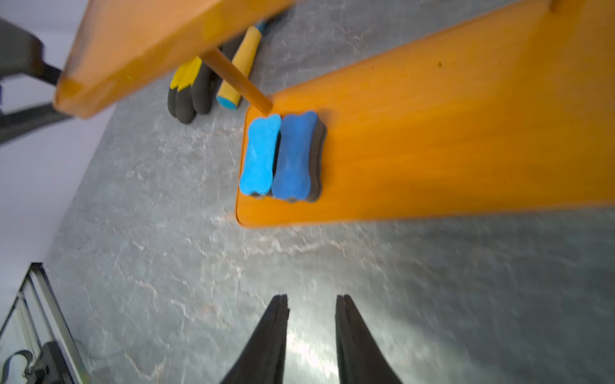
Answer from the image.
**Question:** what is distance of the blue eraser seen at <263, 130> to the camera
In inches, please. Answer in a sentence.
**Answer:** Its depth is about 8 in.

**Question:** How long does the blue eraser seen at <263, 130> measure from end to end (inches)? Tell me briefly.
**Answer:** Around 3 in long.

